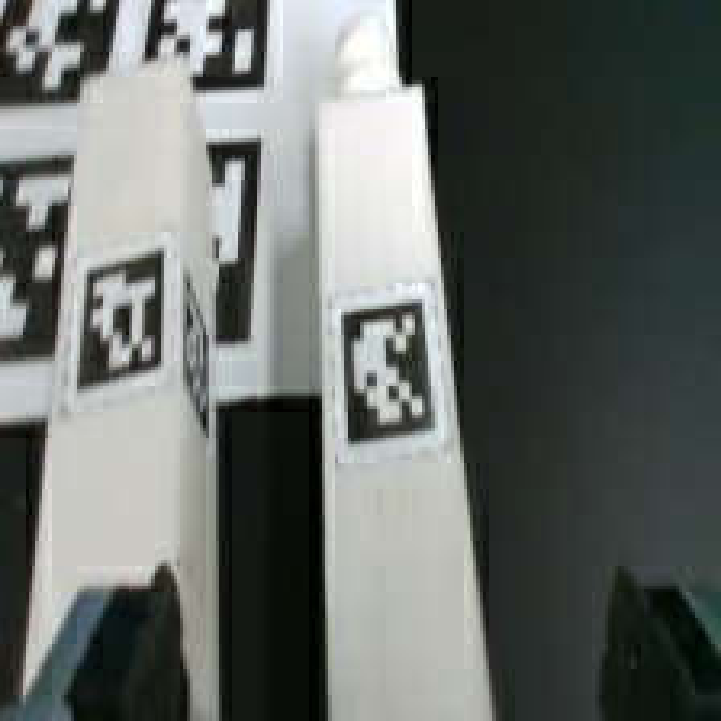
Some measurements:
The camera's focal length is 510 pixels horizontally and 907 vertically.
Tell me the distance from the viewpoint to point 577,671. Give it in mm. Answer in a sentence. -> Its depth is about 124mm.
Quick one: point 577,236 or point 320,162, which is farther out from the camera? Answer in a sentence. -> My answer is point 577,236.
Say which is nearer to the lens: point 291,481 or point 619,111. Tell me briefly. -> Point 291,481, I think.
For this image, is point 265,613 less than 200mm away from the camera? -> yes
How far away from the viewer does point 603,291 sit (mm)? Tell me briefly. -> 156mm or so.
